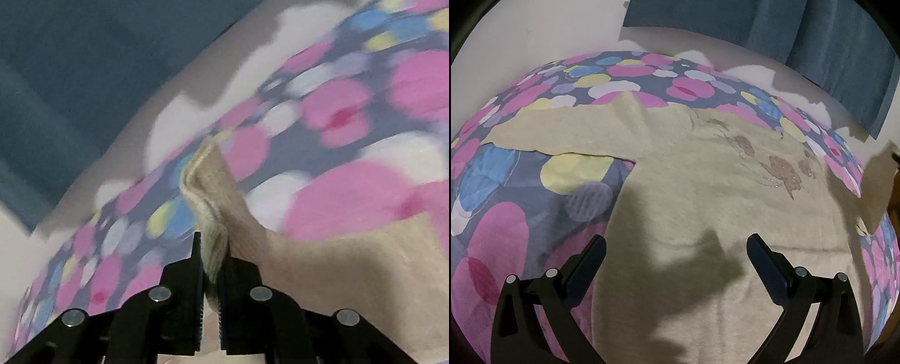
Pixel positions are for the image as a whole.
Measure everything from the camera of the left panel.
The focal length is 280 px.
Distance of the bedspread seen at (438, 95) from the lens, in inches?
10.9
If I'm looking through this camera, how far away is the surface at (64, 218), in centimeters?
80.5
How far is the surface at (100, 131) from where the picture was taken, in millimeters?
590
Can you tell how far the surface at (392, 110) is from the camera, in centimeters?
32.7
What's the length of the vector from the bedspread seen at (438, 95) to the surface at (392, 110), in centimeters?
7.4
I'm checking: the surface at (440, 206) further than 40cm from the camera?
No.
